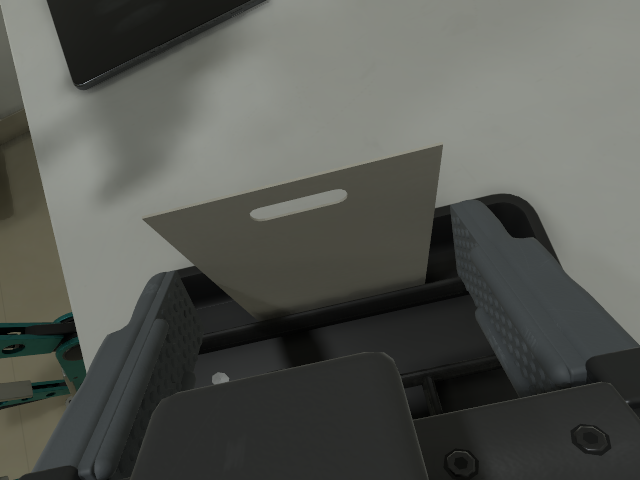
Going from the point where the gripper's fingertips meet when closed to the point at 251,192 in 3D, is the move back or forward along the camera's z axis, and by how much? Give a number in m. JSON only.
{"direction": "back", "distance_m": 0.035}

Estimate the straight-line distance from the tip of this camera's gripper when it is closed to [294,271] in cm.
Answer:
2.1

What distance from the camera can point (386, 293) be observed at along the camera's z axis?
0.688ft

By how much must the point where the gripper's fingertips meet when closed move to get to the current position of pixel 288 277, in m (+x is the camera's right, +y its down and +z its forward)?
(-0.013, 0.005, 0.023)

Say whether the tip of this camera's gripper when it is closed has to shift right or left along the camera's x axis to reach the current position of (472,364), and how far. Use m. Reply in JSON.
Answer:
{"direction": "right", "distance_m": 0.065}

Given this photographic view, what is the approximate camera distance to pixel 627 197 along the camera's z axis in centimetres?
23.7

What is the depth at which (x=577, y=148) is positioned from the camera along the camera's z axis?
25.4cm

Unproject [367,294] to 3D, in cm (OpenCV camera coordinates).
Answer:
(2.3, 2.7, 21.8)

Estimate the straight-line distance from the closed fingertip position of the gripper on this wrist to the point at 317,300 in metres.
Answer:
0.058

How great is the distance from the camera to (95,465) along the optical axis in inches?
3.58

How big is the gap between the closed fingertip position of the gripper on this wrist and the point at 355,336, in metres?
0.081

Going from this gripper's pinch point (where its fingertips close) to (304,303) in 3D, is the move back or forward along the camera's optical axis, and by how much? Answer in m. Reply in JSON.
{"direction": "forward", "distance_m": 0.055}

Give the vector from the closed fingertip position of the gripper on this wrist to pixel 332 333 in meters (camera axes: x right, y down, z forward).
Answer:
(0.007, 0.038, 0.072)

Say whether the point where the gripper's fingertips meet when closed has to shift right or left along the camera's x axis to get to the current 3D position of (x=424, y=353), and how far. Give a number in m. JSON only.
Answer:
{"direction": "right", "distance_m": 0.051}

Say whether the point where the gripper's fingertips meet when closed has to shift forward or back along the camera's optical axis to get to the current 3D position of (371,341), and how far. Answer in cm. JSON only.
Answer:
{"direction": "forward", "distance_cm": 6.7}

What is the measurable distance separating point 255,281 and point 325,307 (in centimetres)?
4.6

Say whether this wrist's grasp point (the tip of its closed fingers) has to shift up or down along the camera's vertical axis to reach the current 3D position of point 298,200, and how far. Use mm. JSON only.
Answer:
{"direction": "up", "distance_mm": 35}

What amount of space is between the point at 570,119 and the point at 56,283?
132.0cm

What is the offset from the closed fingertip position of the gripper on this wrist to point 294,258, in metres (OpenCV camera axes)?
(-0.009, -0.004, 0.008)

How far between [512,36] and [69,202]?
31.6cm
